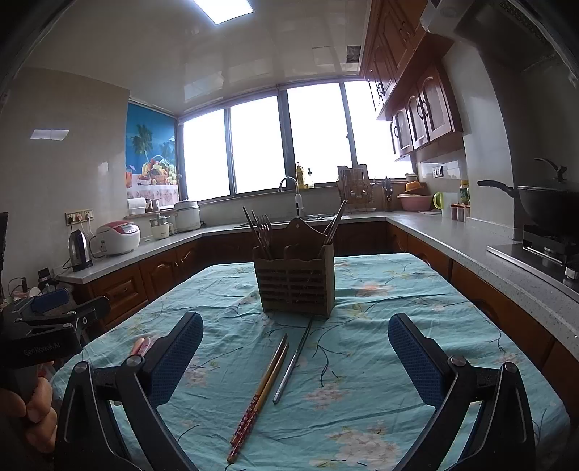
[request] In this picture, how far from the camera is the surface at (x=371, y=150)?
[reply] ~1.91 metres.
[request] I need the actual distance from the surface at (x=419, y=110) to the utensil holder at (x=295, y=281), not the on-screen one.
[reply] ~1.30 metres.
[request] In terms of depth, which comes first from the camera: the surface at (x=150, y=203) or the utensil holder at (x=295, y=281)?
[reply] The utensil holder at (x=295, y=281).
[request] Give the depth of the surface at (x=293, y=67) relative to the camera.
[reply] ~1.57 metres.
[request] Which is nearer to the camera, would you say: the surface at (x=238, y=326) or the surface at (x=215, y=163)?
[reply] The surface at (x=238, y=326).
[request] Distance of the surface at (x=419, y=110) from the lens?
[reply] ~0.99 metres.
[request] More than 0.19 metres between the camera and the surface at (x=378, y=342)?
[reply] Yes.
